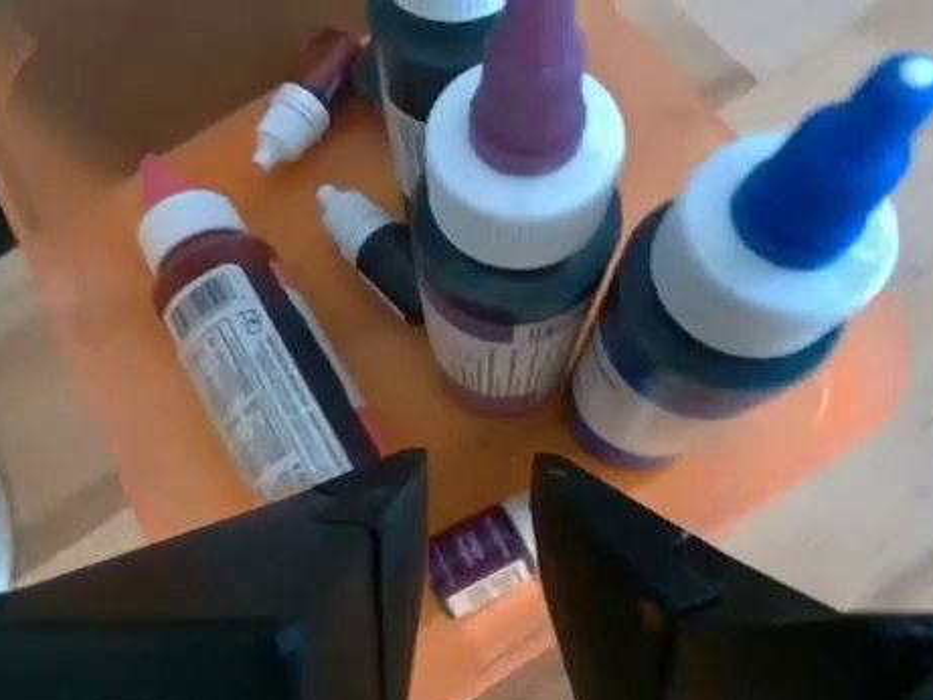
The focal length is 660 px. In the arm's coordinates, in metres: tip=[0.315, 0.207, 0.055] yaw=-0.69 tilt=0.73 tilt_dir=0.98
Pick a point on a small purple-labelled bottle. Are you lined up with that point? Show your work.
Small purple-labelled bottle: pixel (478, 551)
Where the gripper would land if it went straight down: (488, 515)
Offset right in the picture: about -0.002 m
Offset up in the picture: about -0.008 m
Picture right, in the arm's axes = (cos(yaw), sin(yaw)) = (cos(-0.69), sin(-0.69)) = (0.771, -0.637)
Picture up, in the arm's axes = (-sin(yaw), cos(yaw)) = (0.637, 0.771)
Move = offset right * picture right + offset up * picture up = -0.002 * (0.771, -0.637) + (-0.008) * (0.637, 0.771) = (-0.007, -0.005) m
New position = tip + move = (0.315, 0.207) + (-0.007, -0.005) = (0.308, 0.202) m
Distance to move = sqrt((-0.007)^2 + (-0.005)^2) = 0.009 m
Lined up (within 0.02 m)? 0.009 < 0.02, so yes
